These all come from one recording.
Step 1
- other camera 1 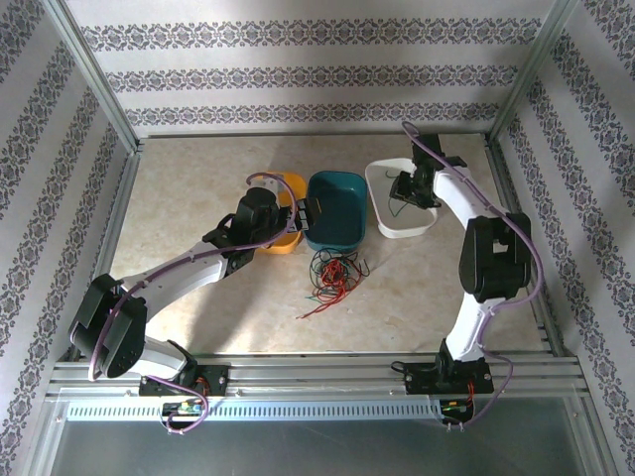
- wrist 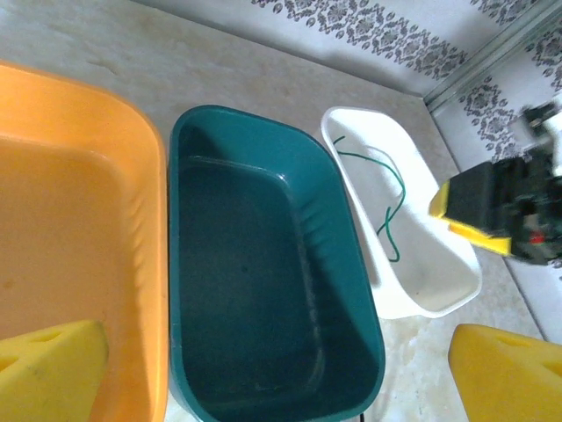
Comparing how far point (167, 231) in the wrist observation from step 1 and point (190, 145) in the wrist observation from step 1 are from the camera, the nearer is point (167, 231) in the wrist observation from step 1.
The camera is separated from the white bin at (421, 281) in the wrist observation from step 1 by 0.428 m.
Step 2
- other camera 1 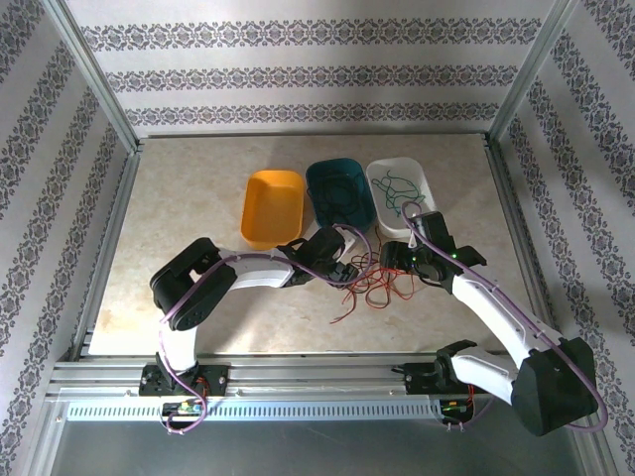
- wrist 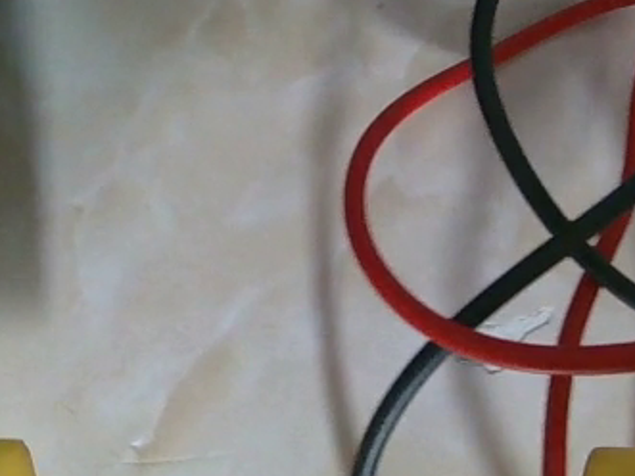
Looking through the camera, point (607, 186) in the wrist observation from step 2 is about 0.127 m away.
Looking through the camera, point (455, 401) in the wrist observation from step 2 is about 0.117 m away.
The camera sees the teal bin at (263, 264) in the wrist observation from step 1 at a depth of 0.319 m.
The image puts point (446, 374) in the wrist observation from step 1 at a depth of 0.381 m.
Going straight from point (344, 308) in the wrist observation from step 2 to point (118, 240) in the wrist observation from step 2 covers 0.036 m.
